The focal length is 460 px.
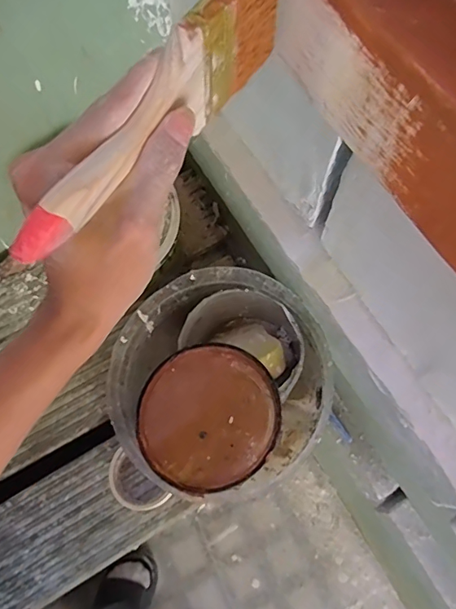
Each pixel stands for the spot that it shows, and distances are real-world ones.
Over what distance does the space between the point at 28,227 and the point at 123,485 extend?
53.6 cm

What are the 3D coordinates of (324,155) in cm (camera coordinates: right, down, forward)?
(7.9, -12.3, 37.5)

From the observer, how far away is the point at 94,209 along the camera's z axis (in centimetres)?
21.5

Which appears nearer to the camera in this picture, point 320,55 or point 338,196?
point 320,55

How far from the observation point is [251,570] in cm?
107.4

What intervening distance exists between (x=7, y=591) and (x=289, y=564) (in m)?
0.660

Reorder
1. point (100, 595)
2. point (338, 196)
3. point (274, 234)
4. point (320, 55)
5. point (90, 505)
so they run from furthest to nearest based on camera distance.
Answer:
point (100, 595) → point (90, 505) → point (274, 234) → point (338, 196) → point (320, 55)

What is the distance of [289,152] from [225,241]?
0.334m

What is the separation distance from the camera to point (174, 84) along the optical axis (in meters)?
0.211

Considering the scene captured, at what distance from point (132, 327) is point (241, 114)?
261 mm

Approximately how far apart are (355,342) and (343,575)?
846mm

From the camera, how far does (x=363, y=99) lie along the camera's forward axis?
232mm

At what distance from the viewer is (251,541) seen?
42.84 inches

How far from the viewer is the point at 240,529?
1.093 meters

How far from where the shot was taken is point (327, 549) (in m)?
1.076

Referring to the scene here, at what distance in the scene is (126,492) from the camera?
25.30 inches

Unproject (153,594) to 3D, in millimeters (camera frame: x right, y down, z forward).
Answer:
(-163, 633, 1051)

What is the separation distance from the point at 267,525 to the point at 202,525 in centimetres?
15.1

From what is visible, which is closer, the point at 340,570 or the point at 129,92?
the point at 129,92

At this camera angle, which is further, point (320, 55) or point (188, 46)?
point (320, 55)

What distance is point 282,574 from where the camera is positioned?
106.9 centimetres

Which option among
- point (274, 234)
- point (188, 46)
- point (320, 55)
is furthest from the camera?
point (274, 234)

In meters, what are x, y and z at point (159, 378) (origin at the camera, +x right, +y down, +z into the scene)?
(-0.077, 0.082, 0.523)
